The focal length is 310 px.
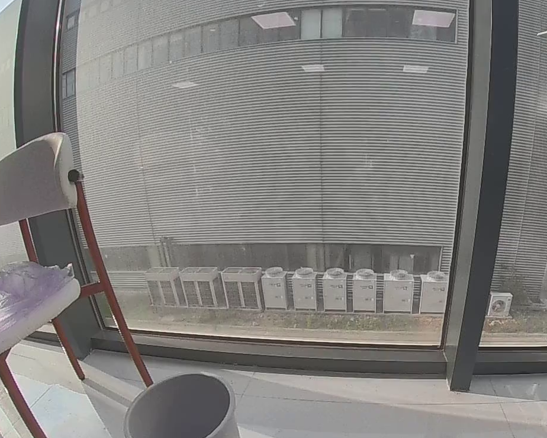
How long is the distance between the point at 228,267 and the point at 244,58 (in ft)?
2.043

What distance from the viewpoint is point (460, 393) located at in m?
0.677

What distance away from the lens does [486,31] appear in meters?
0.564

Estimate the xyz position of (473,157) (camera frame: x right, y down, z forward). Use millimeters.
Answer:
(466, -173, 652)

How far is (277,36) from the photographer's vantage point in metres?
0.846

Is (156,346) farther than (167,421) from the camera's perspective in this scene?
Yes

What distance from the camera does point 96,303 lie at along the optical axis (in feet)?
4.136

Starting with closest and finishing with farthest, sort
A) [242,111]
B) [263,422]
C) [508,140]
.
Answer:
[508,140]
[263,422]
[242,111]

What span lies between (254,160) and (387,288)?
551 millimetres

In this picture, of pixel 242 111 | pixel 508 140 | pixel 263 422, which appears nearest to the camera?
pixel 508 140

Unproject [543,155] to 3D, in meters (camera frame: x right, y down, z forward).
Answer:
(0.706, -0.223, 0.643)

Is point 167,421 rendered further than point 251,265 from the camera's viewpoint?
No

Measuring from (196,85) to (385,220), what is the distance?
682mm

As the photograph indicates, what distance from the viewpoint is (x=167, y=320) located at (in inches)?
46.35

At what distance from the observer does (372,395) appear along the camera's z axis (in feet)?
2.482

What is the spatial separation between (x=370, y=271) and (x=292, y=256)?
24.6cm

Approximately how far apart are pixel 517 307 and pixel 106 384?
143.5cm

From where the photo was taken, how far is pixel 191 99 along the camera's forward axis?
0.960 m

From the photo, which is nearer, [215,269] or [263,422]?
[263,422]

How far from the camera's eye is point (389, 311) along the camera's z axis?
2.927ft

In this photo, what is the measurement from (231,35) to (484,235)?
2.850ft

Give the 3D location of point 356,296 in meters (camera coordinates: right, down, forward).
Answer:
(0.251, 0.237, 0.920)

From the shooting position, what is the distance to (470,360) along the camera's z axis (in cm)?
66.4
